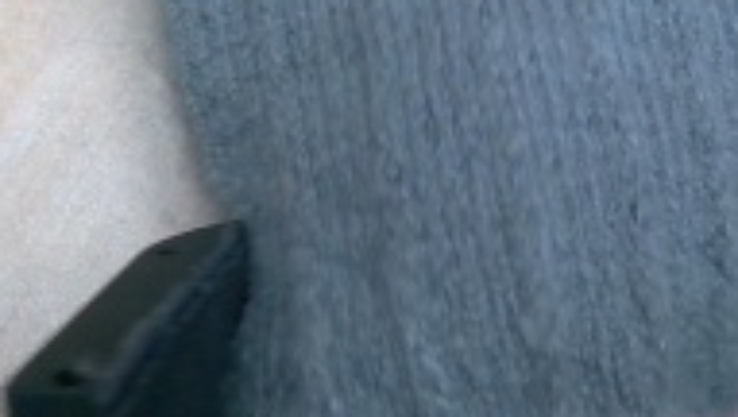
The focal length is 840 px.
Determine whether the glove @ (x=511, y=110) is positioned at a distance of less than 0.2 meters from the camera.
=> yes
Determine whether point (x=523, y=179) is positioned at a distance of less than 0.05 meters from the camera.
=> no
Determine whether point (x=477, y=148) is positioned at a distance of less than 0.2 meters from the camera.
=> yes
Determine whether point (x=407, y=249) is positioned at a distance of less than 0.19 meters from the camera.
=> yes
Determine whether point (x=573, y=241) is positioned at a distance of less than 0.043 meters from the camera.
=> no
